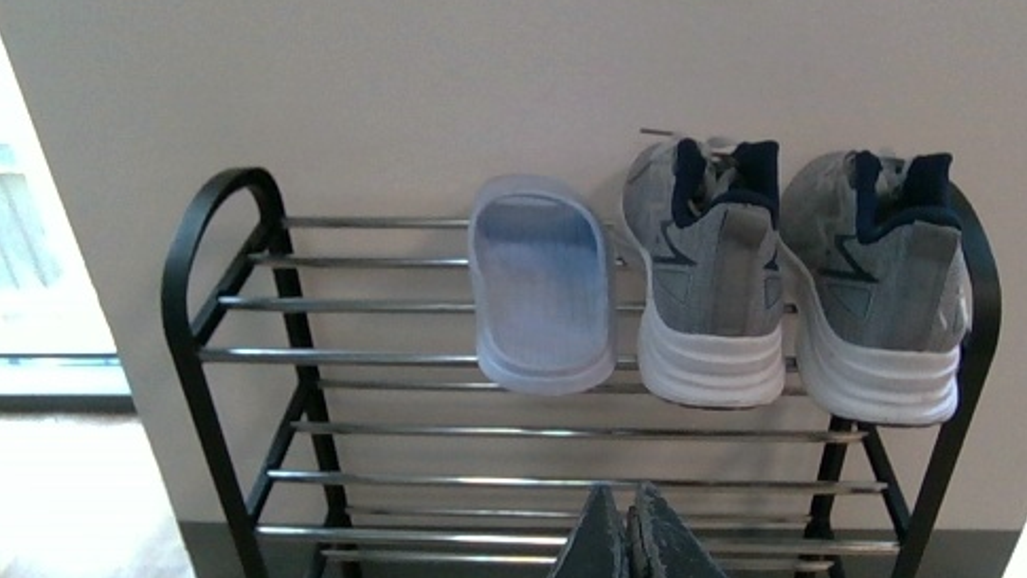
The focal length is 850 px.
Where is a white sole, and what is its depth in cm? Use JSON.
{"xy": [860, 384], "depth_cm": 43.2}
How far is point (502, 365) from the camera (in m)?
0.472
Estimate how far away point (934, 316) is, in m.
0.406
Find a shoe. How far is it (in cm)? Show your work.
Position in the image: (869, 227)
Opposite edges: (858, 154), (898, 424)
Apparent span = sqrt((898 - 858)**2 + (424 - 154)**2) = 273 px
Real span ~ 15.2 cm
Distance = focal length * real span / apparent span = 850 * 15.2 / 273 = 47.3 cm
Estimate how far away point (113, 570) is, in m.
1.056
